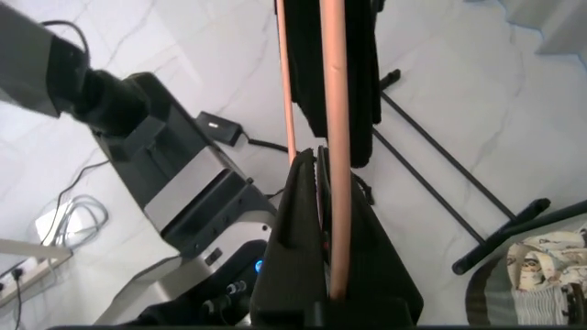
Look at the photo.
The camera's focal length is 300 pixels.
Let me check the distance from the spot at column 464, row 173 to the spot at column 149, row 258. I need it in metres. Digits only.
1.224
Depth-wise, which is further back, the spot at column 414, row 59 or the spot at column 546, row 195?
spot at column 414, row 59
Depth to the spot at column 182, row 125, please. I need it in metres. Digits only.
0.475
